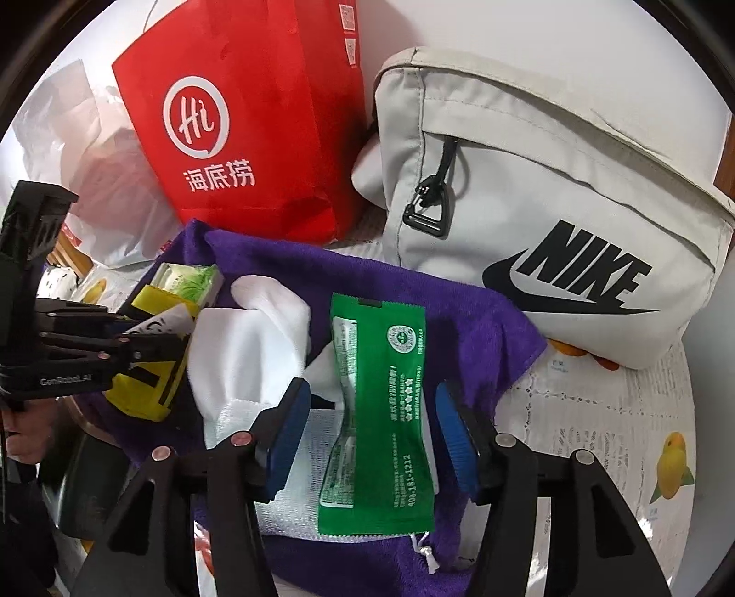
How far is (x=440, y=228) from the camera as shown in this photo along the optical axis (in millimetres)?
170

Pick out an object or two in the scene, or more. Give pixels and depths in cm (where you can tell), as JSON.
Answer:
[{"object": "tablecloth", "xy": [620, 436]}, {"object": "green sachet", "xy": [381, 413], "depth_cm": 12.9}, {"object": "white glove", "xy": [257, 335], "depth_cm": 13.4}, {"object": "grey Nike bag", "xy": [551, 221], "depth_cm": 13.3}]

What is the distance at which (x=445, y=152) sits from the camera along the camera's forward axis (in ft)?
0.485

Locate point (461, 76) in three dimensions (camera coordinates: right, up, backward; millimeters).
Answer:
(51, 138, -116)

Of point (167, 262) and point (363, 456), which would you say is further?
point (167, 262)

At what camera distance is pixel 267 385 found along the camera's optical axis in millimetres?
127

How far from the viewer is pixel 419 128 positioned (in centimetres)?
15.3

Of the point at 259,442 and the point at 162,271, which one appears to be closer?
the point at 259,442

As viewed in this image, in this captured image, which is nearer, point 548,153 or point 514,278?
point 548,153

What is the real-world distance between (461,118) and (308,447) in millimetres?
202

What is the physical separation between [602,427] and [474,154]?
0.214m

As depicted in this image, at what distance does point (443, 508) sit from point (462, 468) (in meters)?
0.064

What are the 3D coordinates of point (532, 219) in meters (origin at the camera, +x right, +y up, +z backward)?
(0.091, 0.053, -0.138)

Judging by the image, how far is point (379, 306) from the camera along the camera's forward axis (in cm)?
16.1

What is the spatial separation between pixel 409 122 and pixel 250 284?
0.144 metres

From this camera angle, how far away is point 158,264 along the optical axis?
23.8cm

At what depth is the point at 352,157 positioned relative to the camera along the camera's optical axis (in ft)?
0.762

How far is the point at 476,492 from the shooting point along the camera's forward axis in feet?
0.204
